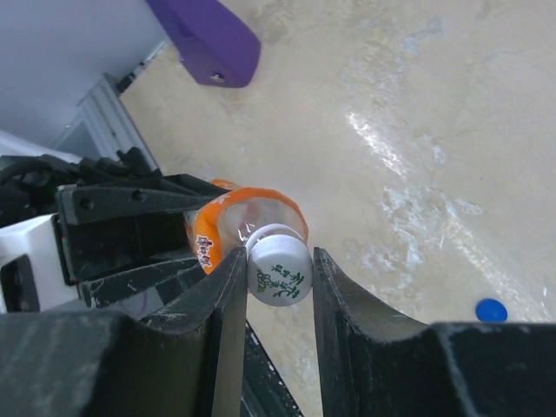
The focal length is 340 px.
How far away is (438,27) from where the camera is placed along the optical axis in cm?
44.9

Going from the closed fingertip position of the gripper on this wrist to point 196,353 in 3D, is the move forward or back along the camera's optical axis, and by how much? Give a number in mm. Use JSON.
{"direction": "back", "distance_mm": 101}

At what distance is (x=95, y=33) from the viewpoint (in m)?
0.614

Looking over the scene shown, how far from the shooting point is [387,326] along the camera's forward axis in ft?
0.227

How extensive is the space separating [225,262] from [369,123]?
400mm

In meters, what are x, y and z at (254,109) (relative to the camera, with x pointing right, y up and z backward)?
(-0.048, 0.167, -0.544)

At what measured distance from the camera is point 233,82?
0.549 m

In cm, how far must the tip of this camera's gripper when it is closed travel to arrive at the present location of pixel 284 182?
36.1

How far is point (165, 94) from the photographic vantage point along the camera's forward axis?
625 millimetres

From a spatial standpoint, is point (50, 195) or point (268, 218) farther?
point (50, 195)

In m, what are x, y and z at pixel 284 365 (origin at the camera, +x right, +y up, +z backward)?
(-0.001, -0.207, -0.465)

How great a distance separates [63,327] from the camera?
0.111ft

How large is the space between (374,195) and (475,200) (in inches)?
4.66

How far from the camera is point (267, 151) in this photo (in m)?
0.524

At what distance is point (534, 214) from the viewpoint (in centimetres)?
37.8

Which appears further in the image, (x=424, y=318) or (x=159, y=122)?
(x=159, y=122)

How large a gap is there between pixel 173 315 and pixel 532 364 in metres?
0.066

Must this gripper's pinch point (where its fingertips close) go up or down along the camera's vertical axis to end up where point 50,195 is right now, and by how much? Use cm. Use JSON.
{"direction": "up", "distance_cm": 3.4}

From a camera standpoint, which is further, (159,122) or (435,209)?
(159,122)

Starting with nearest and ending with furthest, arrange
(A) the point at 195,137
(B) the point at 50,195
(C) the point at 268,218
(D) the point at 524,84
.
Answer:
(C) the point at 268,218, (B) the point at 50,195, (D) the point at 524,84, (A) the point at 195,137

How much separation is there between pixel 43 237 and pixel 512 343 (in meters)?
0.251

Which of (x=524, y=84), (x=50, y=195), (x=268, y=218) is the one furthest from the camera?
(x=524, y=84)

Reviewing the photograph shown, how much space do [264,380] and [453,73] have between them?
479 millimetres

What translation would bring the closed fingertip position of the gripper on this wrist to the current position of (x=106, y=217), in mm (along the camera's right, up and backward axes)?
(-115, 15, -71)

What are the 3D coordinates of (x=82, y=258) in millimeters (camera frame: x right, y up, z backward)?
(-132, -29, -222)

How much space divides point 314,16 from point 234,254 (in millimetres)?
511

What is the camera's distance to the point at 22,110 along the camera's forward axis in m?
0.650
